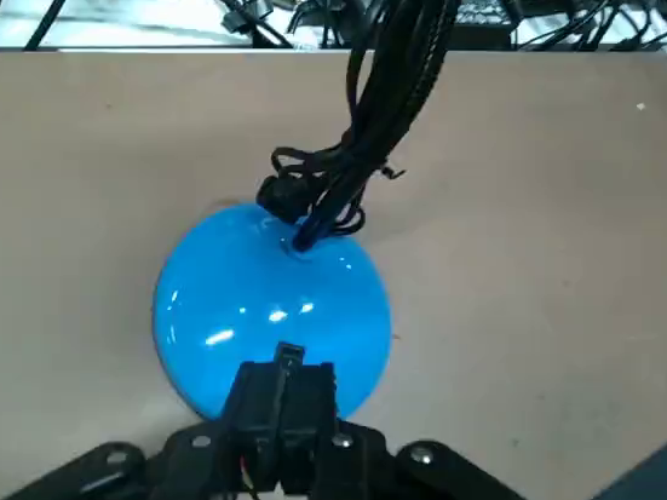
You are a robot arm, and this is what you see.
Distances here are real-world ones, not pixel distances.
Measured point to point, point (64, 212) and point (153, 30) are 16 cm apart.
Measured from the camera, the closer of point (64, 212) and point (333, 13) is point (64, 212).
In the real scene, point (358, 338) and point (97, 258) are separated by 15 cm, point to point.
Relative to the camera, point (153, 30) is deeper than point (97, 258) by 8 cm.
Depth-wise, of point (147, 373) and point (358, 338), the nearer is point (147, 373).
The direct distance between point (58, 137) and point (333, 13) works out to 25 cm.
